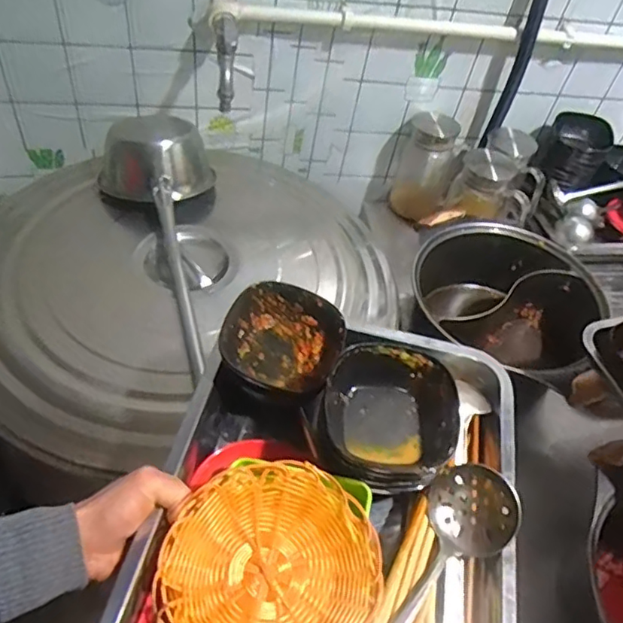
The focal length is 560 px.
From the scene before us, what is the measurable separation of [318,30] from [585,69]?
1.649ft

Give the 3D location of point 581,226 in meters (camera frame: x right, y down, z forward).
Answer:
(0.490, -0.155, 1.028)

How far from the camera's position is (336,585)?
1.320 feet

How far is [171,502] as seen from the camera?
1.436 feet

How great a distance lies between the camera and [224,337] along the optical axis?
1.691 feet

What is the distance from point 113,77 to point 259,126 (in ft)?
0.871

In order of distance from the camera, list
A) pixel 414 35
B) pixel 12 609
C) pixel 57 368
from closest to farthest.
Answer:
pixel 12 609, pixel 57 368, pixel 414 35

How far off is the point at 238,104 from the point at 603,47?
65.3cm

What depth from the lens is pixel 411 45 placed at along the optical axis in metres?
0.945

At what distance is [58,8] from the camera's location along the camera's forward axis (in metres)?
0.816

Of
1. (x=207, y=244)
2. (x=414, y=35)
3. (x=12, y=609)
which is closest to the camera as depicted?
(x=12, y=609)

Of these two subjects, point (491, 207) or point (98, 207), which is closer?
point (98, 207)

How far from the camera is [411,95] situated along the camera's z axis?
101.4 centimetres

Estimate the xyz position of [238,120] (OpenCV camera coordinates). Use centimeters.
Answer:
(-13.0, -33.8, 100.3)

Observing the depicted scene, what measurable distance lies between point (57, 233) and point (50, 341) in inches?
7.63

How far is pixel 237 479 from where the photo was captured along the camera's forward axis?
0.439m

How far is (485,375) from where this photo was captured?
57.1cm

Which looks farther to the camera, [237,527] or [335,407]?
[335,407]

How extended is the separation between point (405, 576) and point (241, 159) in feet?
2.691

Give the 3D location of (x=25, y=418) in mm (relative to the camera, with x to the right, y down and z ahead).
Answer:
(-328, 123, 646)

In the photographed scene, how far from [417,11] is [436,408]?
70.0cm

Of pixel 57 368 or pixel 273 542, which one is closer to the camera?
pixel 273 542

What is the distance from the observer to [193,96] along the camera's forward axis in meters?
0.942
